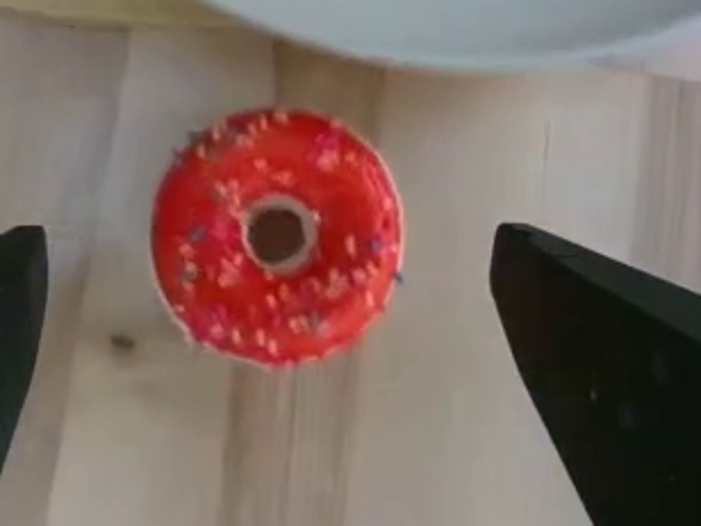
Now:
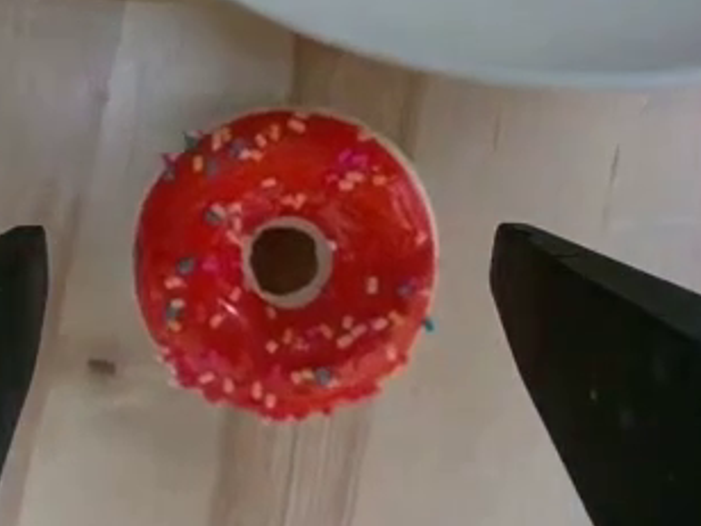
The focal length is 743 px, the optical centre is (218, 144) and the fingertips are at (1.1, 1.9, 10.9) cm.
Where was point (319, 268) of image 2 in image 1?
[306, 238]
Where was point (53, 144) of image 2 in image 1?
[74, 153]
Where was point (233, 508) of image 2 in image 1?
[243, 458]
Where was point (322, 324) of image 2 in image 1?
[311, 278]
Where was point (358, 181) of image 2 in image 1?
[333, 158]
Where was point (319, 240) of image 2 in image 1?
[304, 214]
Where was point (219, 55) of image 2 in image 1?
[212, 72]
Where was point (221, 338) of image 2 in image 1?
[228, 294]
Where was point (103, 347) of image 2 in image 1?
[123, 324]
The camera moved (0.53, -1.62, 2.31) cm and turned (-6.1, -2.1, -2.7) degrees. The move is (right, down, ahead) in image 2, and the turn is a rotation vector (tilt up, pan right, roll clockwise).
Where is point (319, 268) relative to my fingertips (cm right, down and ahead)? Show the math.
In image 1: (306, 238)
Lens distortion: small
With the camera's turn undone = (306, 238) rotated by (6.1, 2.1, 2.7) degrees = (330, 163)
Disparity in y = 163 - 268 = -105 px
Pixels from centre = 163 - 144 = 19 px
Depth = (focal length · move down - pixels from centre · move ahead) / disparity = (743 · (-1.62) - 19 · 2.31) / (-105) = (-1203.66 - 43.89) / (-105) = -1247.55 / (-105) = 11.9 cm
Right of the camera = (x - centre x) · depth / focal length = (319 - 218) · 11.9 / 743 = 1.6 cm
Down from the camera = (y - centre y) · depth / focal length = (268 - 144) · 11.9 / 743 = 2.0 cm
From the fingertips = (right, down, depth) - fingertips = (1.6, 2.0, 11.9) - (1.1, 1.9, 10.9) = (0.5, 0.1, 1.0) cm
Between the fingers? maybe
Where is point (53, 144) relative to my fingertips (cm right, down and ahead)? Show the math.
In image 1: (74, 153)
Lens distortion: small
With the camera's turn undone = (74, 153) rotated by (6.1, 2.1, 2.7) degrees = (103, 68)
Disparity in y = 68 - 144 = -76 px
Pixels from centre = 68 - 144 = -76 px
Depth = (focal length · move down - pixels from centre · move ahead) / disparity = (743 · (-1.62) - (-76) · 2.31) / (-76) = (-1203.66 - (-175.56)) / (-76) = -1028.1 / (-76) = 13.5 cm
Right of the camera = (x - centre x) · depth / focal length = (53 - 218) · 13.5 / 743 = -3.0 cm
Down from the camera = (y - centre y) · depth / focal length = (144 - 144) · 13.5 / 743 = 0.0 cm
From the fingertips = (right, down, depth) - fingertips = (-3.0, 0.0, 13.5) - (1.1, 1.9, 10.9) = (-4.1, -1.9, 2.6) cm
Between the fingers? no
